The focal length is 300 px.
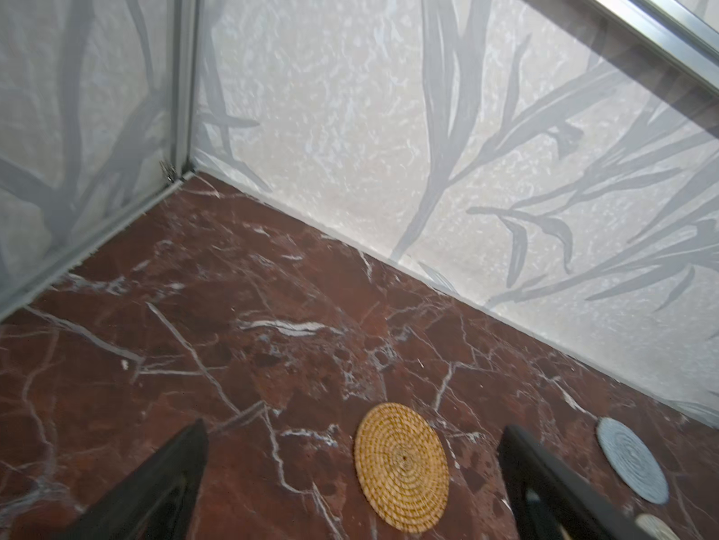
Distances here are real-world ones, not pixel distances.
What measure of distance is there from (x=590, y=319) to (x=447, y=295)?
28.6 centimetres

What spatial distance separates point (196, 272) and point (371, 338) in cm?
22.7

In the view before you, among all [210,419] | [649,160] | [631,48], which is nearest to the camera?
[210,419]

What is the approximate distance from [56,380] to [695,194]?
29.77 inches

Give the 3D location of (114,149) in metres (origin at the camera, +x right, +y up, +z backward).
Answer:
(-0.307, 0.141, -0.370)

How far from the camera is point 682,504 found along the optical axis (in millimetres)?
455

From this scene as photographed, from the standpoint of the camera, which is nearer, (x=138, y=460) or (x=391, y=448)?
(x=138, y=460)

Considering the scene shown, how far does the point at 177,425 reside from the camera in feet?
0.813

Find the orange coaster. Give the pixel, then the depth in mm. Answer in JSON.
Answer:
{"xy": [401, 467], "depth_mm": 303}

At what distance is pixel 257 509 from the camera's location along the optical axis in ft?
0.776

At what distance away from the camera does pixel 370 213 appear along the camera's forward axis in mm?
514

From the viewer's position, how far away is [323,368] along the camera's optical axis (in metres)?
0.340

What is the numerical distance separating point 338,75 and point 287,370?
0.357m

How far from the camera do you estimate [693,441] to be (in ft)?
1.883

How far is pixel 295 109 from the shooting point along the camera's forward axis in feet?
1.427

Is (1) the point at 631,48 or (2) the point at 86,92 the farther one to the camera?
(1) the point at 631,48

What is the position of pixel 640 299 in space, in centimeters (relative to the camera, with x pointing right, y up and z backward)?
(49.0, -4.9, -54.3)

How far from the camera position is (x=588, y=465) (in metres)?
0.423
